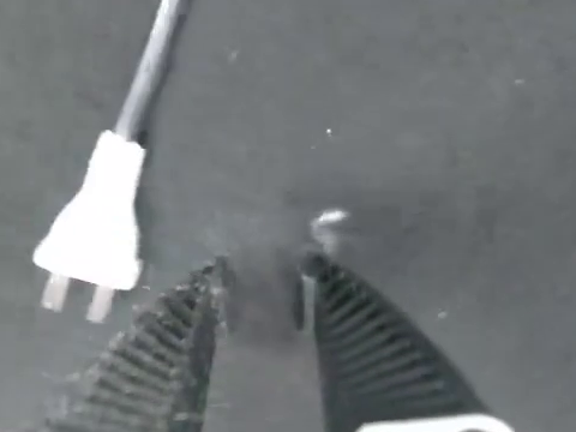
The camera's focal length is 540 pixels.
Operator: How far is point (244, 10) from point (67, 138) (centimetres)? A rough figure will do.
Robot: 6 centimetres.
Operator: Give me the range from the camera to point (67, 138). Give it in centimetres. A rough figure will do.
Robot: 14 centimetres.
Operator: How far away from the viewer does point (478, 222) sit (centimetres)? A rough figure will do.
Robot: 16 centimetres.
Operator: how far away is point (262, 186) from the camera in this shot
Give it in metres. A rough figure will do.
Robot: 0.15 metres.
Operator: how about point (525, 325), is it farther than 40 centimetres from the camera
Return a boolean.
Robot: False
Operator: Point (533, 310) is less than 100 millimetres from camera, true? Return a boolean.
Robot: False
